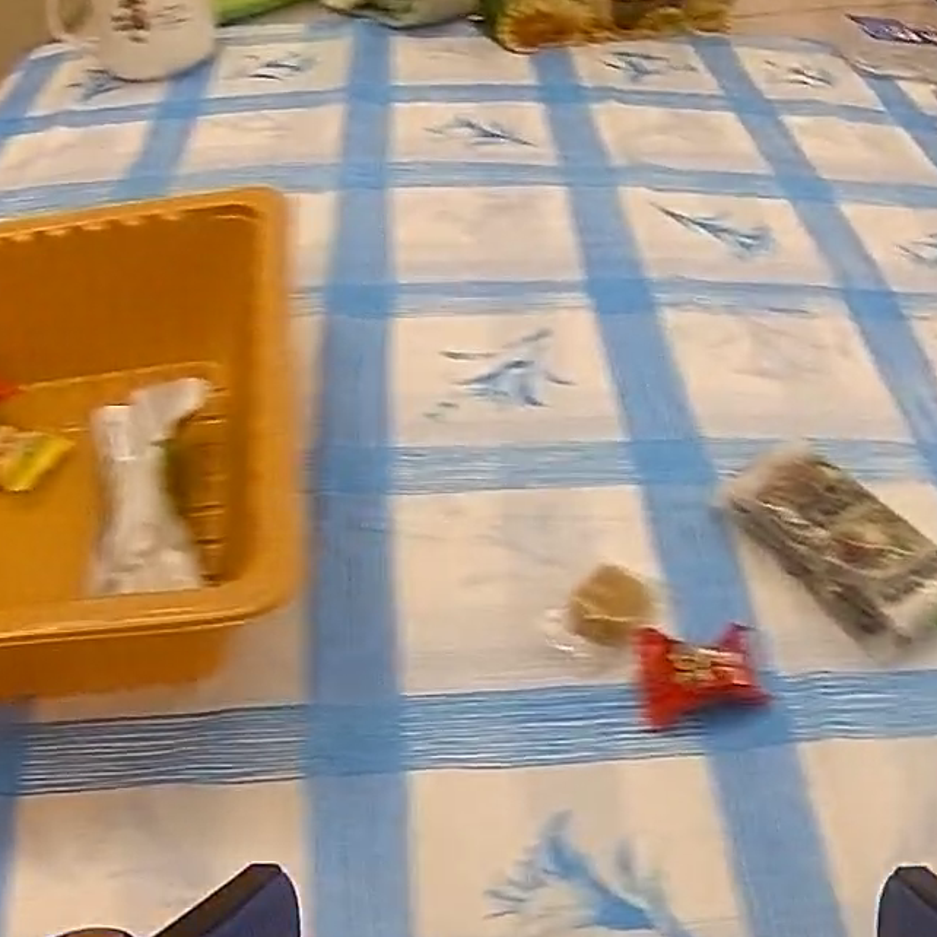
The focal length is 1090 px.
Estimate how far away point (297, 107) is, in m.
0.577
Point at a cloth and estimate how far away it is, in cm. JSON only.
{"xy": [581, 276], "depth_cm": 48.0}
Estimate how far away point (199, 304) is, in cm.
39.9
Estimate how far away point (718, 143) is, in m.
0.587
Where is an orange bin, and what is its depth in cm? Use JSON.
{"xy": [102, 302], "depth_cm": 38.8}
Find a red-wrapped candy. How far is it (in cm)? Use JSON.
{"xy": [686, 677], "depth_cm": 33.0}
